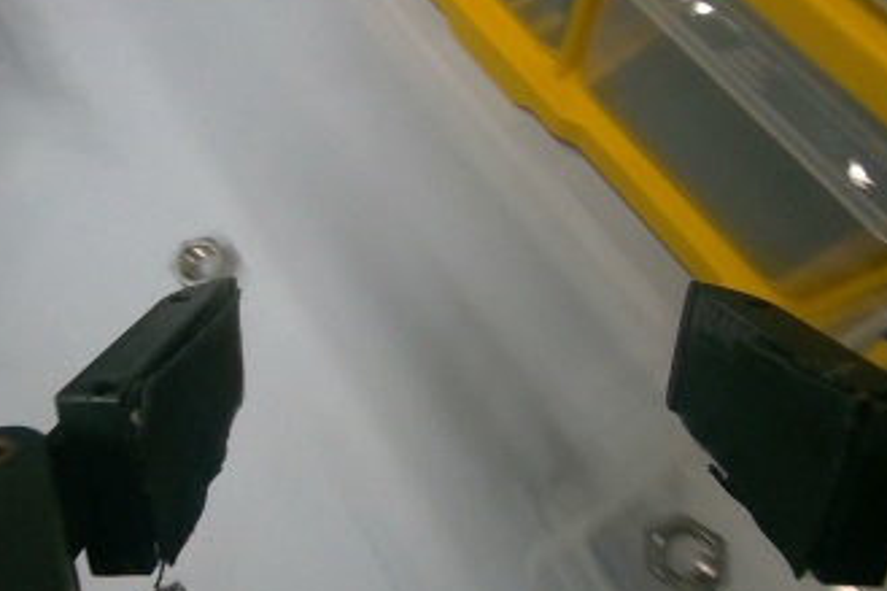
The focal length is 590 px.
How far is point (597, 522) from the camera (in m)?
0.207
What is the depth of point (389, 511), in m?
0.214
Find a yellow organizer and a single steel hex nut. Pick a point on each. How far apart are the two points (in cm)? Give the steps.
Yellow organizer: pixel (637, 163), depth ≈ 22.1 cm
Single steel hex nut: pixel (203, 255), depth ≈ 24.1 cm
Gap in the image plane ≈ 17.4 cm
Depth gap = 24.1 − 22.1 = 2.0 cm
Total distance = √(gap in the image plane² + depth gap²) = √(17.4² + 2.0²) = 17.5 cm
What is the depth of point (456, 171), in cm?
25.2
